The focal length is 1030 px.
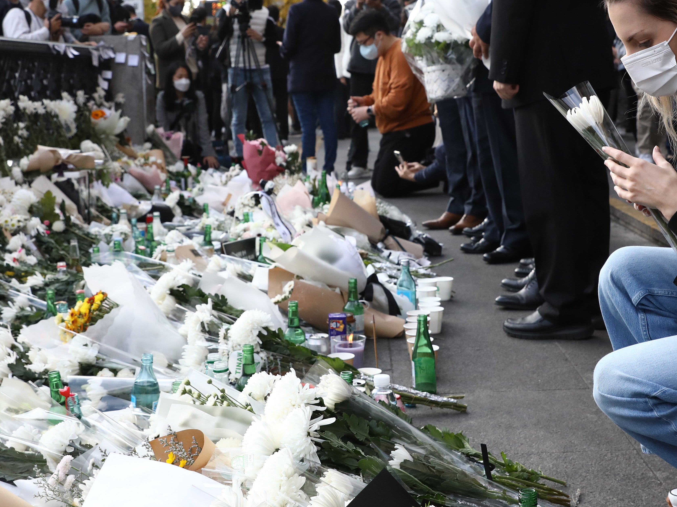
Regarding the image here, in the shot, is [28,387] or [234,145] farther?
[234,145]

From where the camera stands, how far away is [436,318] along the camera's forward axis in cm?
502

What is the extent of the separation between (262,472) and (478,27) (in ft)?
13.9

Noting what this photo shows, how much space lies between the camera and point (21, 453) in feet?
9.29

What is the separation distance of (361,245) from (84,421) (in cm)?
344

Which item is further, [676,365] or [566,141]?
[566,141]

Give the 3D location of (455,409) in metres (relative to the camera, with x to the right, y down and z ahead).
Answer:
(0.44, 0.58, 3.90)

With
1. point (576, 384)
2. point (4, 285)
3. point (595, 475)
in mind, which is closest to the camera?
point (595, 475)

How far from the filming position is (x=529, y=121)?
483 cm

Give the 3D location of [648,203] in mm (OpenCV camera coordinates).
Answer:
(799, -129, 2645)

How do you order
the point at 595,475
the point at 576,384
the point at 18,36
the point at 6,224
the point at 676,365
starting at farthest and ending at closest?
the point at 18,36
the point at 6,224
the point at 576,384
the point at 595,475
the point at 676,365

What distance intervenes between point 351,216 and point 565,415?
272cm

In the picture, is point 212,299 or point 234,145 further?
point 234,145

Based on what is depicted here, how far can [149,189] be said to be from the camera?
934 centimetres

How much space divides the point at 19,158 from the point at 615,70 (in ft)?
15.5

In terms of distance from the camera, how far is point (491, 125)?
618cm

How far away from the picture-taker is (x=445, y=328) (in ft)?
16.9

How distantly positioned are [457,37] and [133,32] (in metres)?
8.01

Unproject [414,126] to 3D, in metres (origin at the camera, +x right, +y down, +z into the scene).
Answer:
(0.71, -1.17, 9.41)

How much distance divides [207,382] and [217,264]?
7.18 ft

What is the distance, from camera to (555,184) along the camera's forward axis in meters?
4.72

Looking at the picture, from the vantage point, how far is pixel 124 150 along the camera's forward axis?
10.6 meters

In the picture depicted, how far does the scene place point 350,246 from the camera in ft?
16.9
